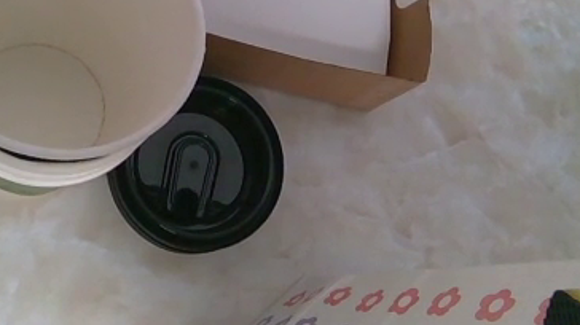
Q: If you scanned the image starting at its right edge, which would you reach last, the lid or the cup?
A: the cup
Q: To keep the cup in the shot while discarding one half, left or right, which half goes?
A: right
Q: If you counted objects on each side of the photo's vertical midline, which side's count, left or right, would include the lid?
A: left
